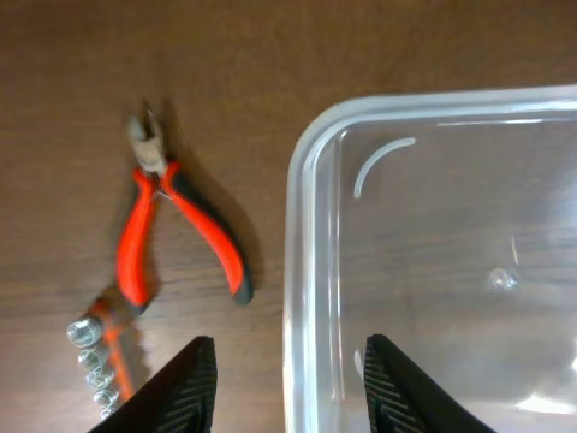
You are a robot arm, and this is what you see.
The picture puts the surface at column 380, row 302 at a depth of 21.1 cm.
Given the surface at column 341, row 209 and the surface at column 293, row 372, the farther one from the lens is the surface at column 293, row 372.
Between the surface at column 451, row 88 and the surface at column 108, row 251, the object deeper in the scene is the surface at column 108, row 251.
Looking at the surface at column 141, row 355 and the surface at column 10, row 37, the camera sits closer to the surface at column 10, row 37.
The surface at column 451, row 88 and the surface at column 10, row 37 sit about 21.8 cm from each other.
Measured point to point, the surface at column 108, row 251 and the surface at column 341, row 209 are 13.4 cm apart.
